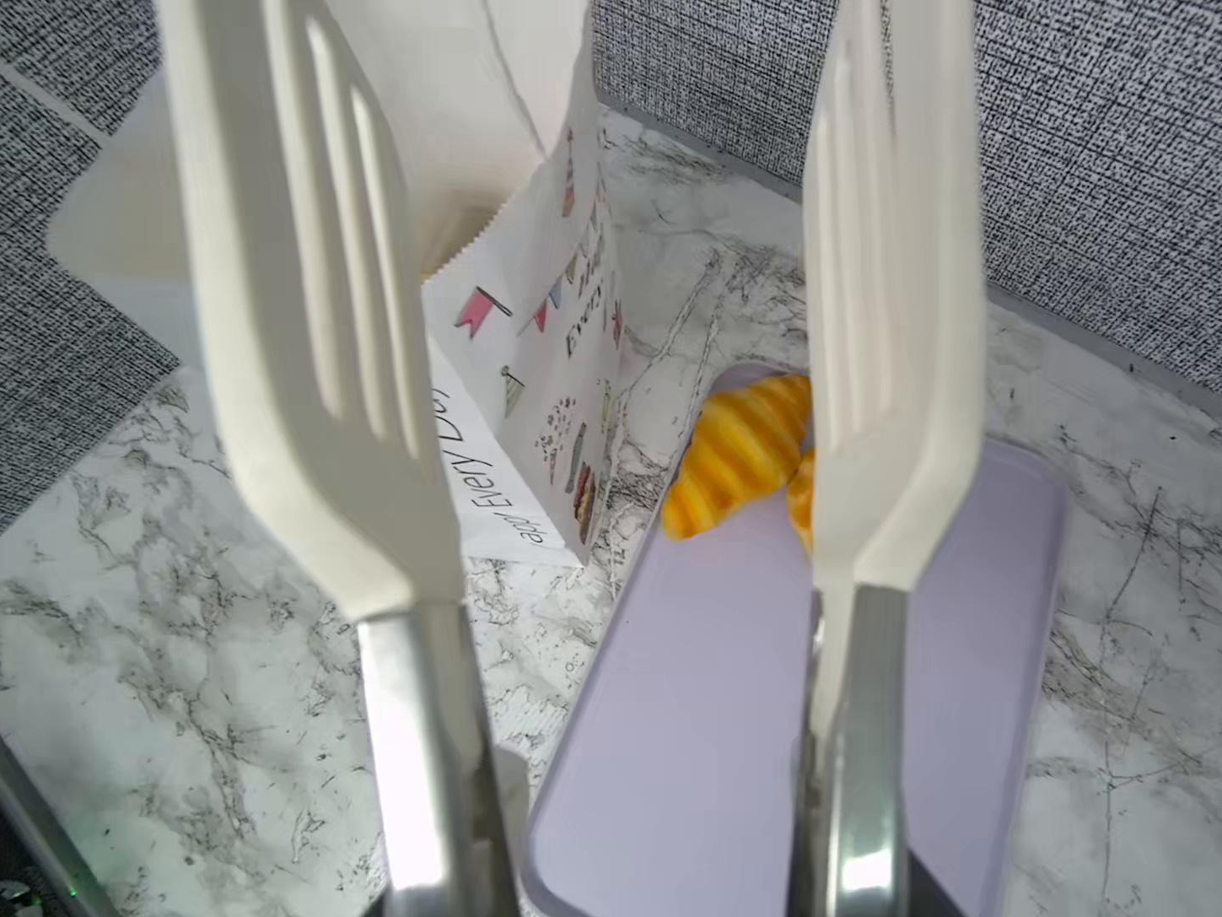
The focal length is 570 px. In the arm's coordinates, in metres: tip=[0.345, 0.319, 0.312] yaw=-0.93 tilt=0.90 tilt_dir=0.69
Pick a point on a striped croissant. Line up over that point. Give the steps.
Striped croissant: pixel (740, 451)
Going straight down, the gripper lands at: (689, 774)
Offset right in the image ≈ 0.040 m
Offset up in the image ≈ 0.187 m
Image right, in the arm's axes = (cos(yaw), sin(yaw)) = (cos(-0.93), sin(-0.93)) = (0.598, -0.802)
Image up, in the arm's axes = (-sin(yaw), cos(yaw)) = (0.802, 0.598)
Move = offset right * image right + offset up * image up = 0.040 * (0.598, -0.802) + 0.187 * (0.802, 0.598) = (0.174, 0.080) m
Target = tip + move = (0.345, 0.319) + (0.174, 0.080) = (0.519, 0.399) m
Length of the move = sqrt(0.174^2 + 0.080^2) = 0.192 m
Already lined up (within 0.02 m)? 0.192 >= 0.02, so no
